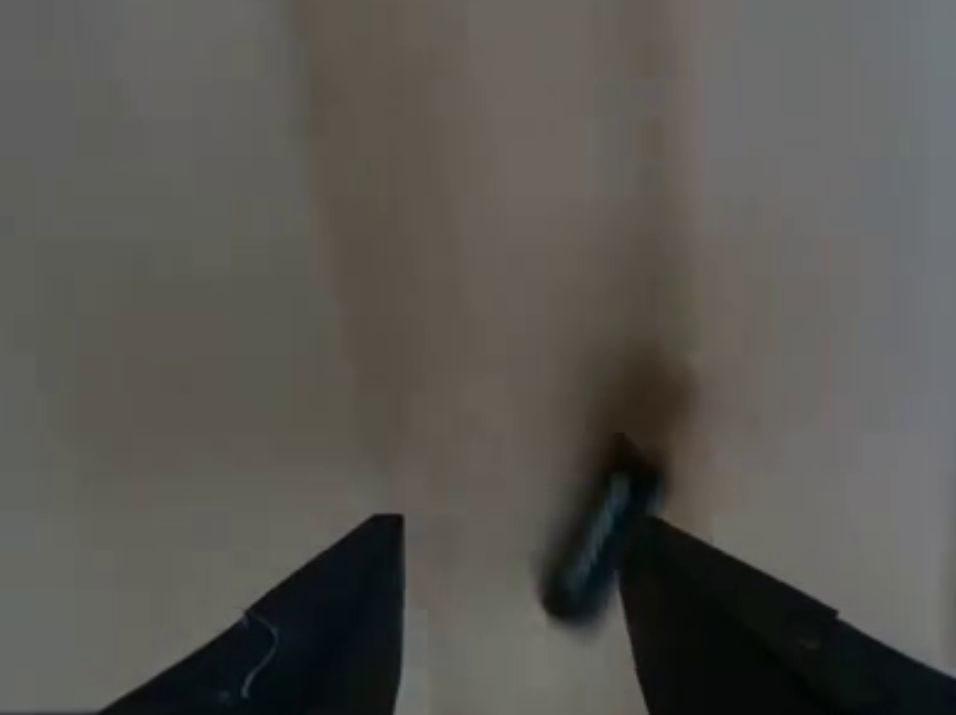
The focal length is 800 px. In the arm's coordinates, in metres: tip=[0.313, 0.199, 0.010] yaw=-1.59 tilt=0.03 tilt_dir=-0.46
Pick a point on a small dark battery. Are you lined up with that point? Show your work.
Small dark battery: pixel (595, 539)
Spot straight below the gripper: (502, 497)
Error right in the image ≈ 0.015 m
Error up in the image ≈ -0.008 m
Image right, in the arm's axes = (cos(yaw), sin(yaw)) = (cos(-1.59), sin(-1.59)) = (-0.019, -1.000)
Image up, in the arm's axes = (-sin(yaw), cos(yaw)) = (1.000, -0.019)
Move = error right × image right + error up × image up = 0.015 × (-0.019, -1.000) + (-0.008) × (1.000, -0.019) = (-0.008, -0.015) m
Goal = tip + move = (0.313, 0.199) + (-0.008, -0.015) = (0.305, 0.184) m
Distance to move = √((-0.008)² + (-0.015)²) = 0.017 m
Lined up (within 0.02 m)? 0.017 < 0.02, so yes
